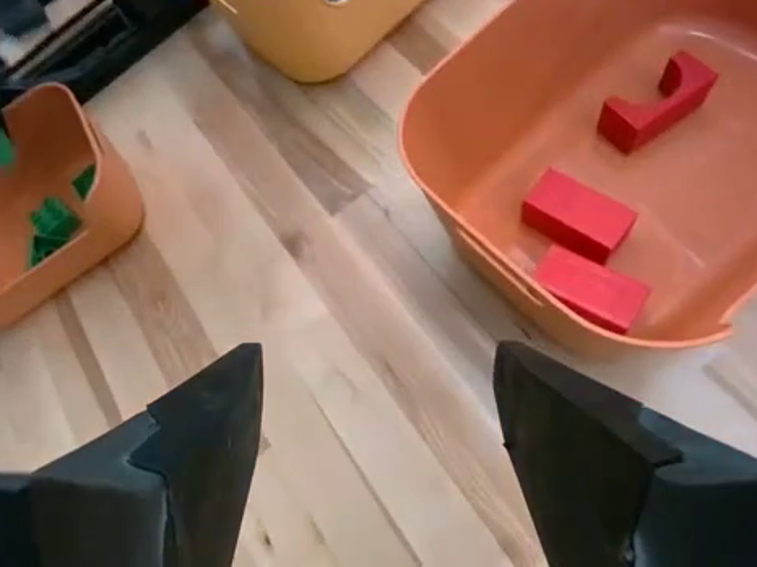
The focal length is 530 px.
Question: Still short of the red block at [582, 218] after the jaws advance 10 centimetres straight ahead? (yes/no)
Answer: Yes.

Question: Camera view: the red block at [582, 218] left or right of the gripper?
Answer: Right.

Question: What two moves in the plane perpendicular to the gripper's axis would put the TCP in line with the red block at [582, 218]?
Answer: 14.7 centimetres to the right, then 2.2 centimetres down.

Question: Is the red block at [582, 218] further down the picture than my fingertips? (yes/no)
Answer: No.

